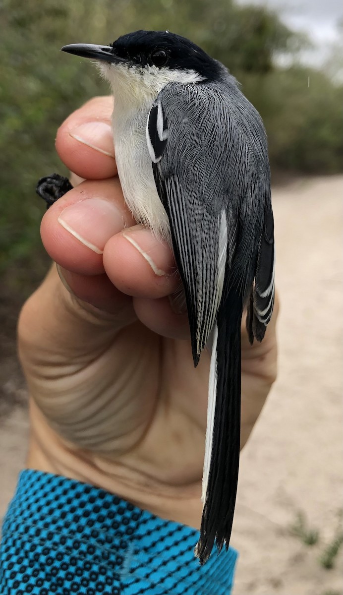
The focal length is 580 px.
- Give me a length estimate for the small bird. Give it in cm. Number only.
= 10.8
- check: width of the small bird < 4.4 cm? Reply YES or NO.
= YES
